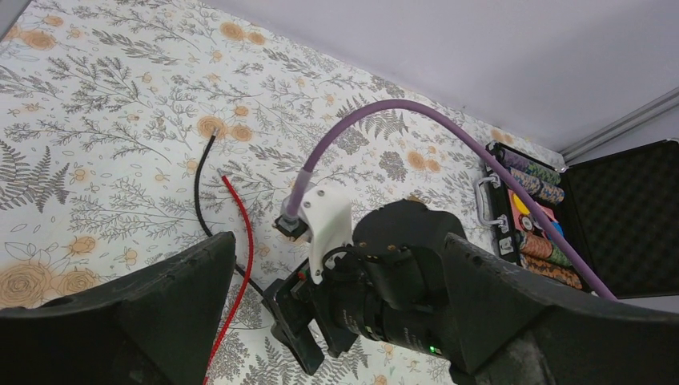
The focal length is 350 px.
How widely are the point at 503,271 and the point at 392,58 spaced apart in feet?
2.111

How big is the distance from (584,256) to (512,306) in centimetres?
75.8

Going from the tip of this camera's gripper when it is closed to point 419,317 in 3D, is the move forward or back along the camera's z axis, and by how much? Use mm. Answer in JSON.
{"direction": "forward", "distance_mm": 91}

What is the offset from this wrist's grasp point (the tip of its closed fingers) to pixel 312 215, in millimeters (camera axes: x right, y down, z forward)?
(-21, -3, 127)

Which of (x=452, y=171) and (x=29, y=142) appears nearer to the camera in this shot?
(x=29, y=142)

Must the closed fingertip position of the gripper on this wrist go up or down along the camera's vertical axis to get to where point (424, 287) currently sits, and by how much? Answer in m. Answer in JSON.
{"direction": "down", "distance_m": 0.040}

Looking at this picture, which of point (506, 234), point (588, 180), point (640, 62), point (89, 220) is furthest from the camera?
point (588, 180)

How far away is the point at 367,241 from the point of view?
22.2 cm

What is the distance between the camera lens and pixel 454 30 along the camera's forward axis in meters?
0.614

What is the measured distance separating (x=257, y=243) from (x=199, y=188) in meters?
0.100

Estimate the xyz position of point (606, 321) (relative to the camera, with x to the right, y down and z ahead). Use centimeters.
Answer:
(4.4, 2.1, 5.6)

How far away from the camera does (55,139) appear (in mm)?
379

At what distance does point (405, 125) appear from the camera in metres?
0.669

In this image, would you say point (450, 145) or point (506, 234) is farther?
point (450, 145)

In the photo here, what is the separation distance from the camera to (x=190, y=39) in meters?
0.523

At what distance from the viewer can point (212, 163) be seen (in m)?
0.452

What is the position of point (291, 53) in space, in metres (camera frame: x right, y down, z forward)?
(-0.088, -0.254, 0.611)

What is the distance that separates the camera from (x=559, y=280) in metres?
0.620

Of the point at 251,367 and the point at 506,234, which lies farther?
the point at 506,234

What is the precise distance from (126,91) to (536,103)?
789 millimetres

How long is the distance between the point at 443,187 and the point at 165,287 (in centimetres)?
60.0

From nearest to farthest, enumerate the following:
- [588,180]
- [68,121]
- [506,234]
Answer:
[68,121]
[506,234]
[588,180]

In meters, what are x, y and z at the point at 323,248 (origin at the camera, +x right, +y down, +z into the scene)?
(-0.015, 0.043, 0.288)

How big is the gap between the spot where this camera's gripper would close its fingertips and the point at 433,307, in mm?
115

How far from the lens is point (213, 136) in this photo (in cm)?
46.6

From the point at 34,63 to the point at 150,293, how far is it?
48.4 cm

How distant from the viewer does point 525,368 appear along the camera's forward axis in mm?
80
